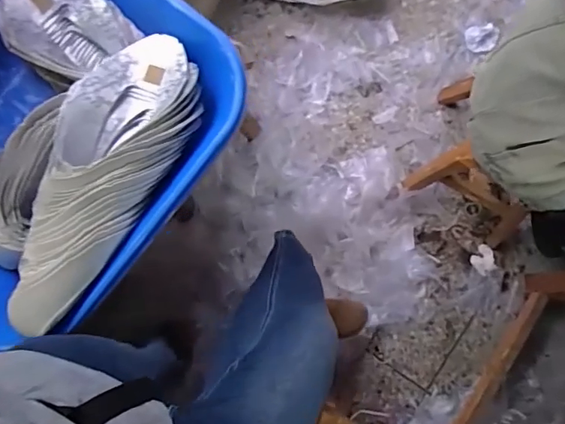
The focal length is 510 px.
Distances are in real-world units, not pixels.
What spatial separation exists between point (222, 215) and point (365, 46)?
2.202ft

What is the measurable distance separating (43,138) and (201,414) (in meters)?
0.496

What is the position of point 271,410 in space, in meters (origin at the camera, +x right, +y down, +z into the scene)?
(-0.013, 0.246, 0.628)

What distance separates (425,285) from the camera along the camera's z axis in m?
1.355

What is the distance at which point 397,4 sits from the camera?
1541 mm

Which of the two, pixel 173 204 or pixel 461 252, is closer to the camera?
pixel 173 204

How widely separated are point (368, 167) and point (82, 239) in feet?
2.888

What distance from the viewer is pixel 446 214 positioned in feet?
4.628

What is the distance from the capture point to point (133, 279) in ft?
4.033

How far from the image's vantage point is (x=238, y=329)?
854mm

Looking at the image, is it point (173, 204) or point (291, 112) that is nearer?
point (173, 204)

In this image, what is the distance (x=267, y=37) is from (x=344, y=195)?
1.723 ft

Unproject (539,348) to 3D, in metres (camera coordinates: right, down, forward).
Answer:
(0.723, 0.384, 1.411)

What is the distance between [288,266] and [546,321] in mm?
896

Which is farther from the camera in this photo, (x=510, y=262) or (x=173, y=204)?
(x=510, y=262)

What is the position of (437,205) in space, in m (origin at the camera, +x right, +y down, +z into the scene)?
(0.432, -0.017, 1.404)

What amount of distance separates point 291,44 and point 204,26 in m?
0.758

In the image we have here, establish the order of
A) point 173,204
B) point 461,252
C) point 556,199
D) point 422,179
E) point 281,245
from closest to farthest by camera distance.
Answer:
point 173,204 < point 556,199 < point 281,245 < point 422,179 < point 461,252

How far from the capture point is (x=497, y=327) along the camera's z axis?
137.9 cm

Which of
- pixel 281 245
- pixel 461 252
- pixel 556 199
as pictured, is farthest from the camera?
pixel 461 252

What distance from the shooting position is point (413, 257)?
52.71 inches

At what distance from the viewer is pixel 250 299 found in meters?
0.946

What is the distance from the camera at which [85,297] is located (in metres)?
0.713
